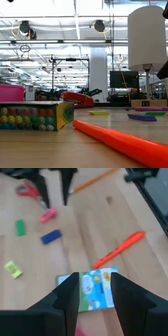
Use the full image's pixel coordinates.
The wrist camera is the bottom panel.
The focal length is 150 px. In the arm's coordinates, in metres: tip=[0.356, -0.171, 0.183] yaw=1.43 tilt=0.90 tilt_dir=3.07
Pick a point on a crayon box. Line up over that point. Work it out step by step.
Crayon box: pixel (91, 289)
Spot straight below the gripper: (97, 318)
Offset right in the image ≈ -0.008 m
Offset up in the image ≈ 0.043 m
Image right, in the arm's axes = (cos(yaw), sin(yaw)) = (cos(1.43), sin(1.43)) = (0.140, 0.990)
Image up, in the arm's axes = (-sin(yaw), cos(yaw)) = (-0.990, 0.140)
Move = offset right × image right + offset up × image up = -0.008 × (0.140, 0.990) + 0.043 × (-0.990, 0.140) = (-0.044, -0.002) m
Target = tip + move = (0.356, -0.171) + (-0.044, -0.002) = (0.312, -0.173) m
Length of the move = √((-0.044)² + (-0.002)²) = 0.044 m
Lined up already (within 0.02 m)? 0.044 ≥ 0.02, so no
